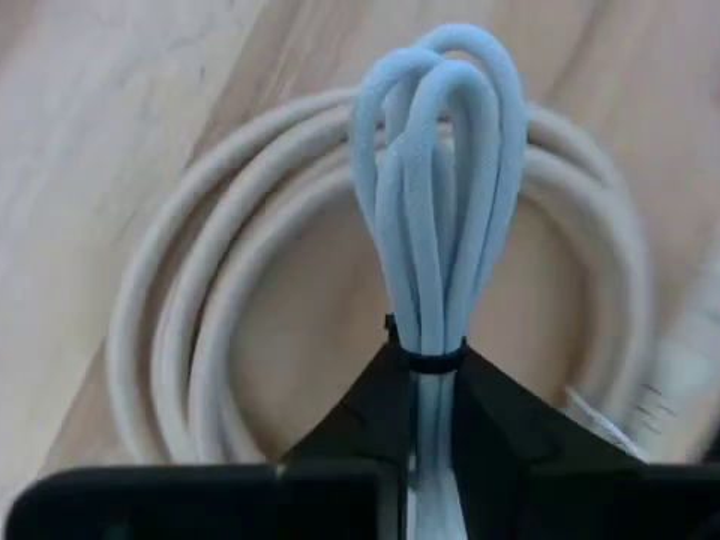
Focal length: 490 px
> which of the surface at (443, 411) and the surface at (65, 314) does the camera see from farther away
the surface at (65, 314)
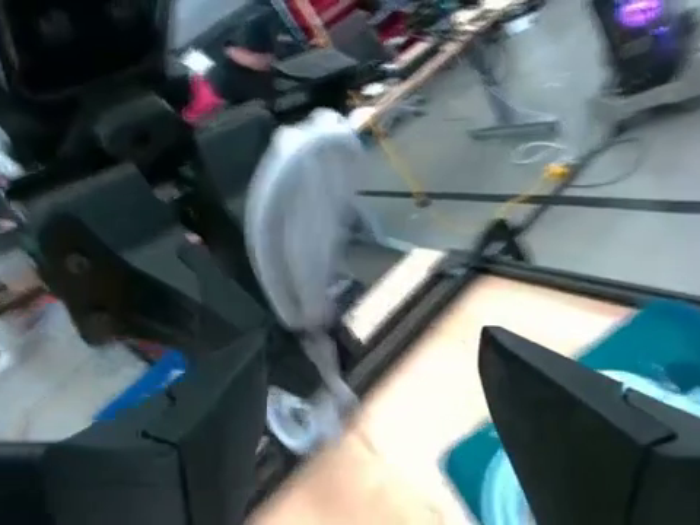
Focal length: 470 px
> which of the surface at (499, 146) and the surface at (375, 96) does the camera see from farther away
the surface at (499, 146)
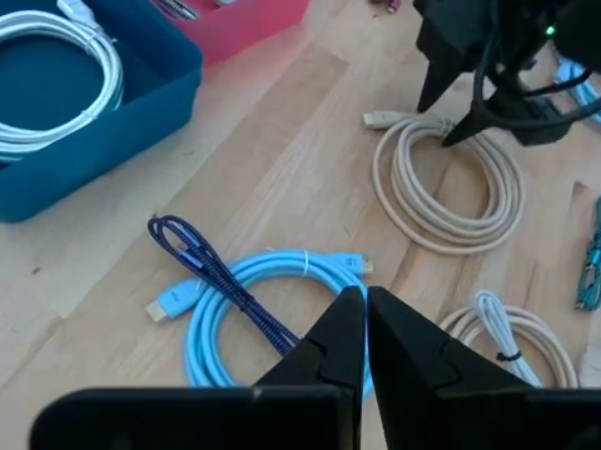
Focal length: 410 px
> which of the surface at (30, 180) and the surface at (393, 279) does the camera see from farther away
the surface at (393, 279)
